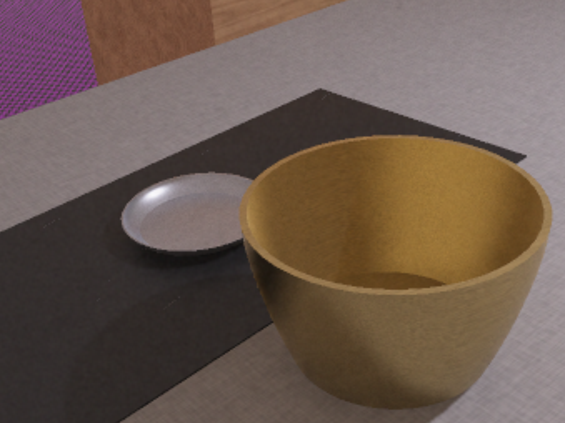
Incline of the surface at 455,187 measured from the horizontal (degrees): 80
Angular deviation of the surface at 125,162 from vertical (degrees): 90
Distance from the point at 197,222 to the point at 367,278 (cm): 18.0
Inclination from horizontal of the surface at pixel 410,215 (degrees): 75
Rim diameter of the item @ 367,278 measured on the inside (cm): 18.7
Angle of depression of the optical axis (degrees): 31
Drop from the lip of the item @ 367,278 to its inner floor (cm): 10.5
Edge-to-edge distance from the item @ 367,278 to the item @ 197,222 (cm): 8.0
